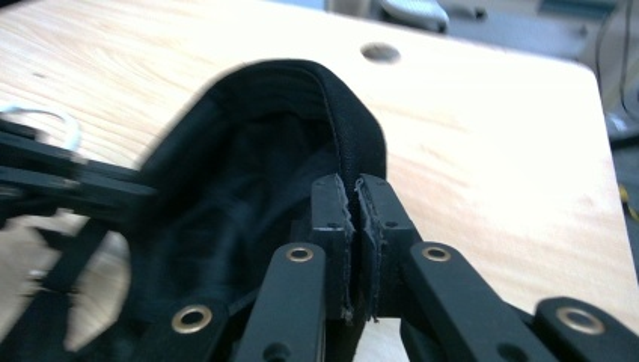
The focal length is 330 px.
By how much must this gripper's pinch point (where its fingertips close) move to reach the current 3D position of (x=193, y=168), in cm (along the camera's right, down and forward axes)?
(-8.7, -1.4, 9.2)

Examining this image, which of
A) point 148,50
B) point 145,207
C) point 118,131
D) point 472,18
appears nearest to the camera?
point 145,207

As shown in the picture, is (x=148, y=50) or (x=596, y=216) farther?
(x=148, y=50)

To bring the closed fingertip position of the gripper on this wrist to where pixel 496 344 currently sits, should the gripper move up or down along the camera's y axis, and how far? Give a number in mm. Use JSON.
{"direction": "down", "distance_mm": 17}

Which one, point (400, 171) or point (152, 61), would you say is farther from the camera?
point (152, 61)

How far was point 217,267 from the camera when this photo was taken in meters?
0.197

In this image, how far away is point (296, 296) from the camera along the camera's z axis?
5.8 centimetres

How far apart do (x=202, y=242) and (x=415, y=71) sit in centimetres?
31.2

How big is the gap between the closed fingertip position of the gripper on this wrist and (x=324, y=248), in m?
0.035

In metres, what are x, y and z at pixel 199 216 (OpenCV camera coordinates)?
(-0.078, 0.023, 0.214)

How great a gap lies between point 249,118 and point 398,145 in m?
0.153

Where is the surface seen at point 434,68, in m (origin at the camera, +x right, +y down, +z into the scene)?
(0.140, -0.135, 0.394)

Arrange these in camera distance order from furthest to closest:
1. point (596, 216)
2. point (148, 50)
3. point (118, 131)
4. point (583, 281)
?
point (148, 50) > point (118, 131) > point (596, 216) > point (583, 281)

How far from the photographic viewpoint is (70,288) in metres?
0.189

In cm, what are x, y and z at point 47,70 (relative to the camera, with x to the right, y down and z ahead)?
(-31.8, -12.9, 38.1)

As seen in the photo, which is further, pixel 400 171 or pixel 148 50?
pixel 148 50

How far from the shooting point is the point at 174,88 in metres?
0.358

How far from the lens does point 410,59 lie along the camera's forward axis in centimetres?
40.8

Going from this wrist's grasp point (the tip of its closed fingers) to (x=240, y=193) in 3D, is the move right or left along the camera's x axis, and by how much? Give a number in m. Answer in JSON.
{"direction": "left", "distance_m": 0.061}

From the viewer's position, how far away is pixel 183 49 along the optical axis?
418mm

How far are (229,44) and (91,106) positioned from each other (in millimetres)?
182

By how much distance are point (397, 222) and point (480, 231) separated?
19.0cm

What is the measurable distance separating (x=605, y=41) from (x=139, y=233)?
1872mm

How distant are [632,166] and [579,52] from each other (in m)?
0.861

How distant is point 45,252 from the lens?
0.732 ft

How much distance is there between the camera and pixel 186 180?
206mm

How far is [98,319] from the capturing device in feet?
0.638
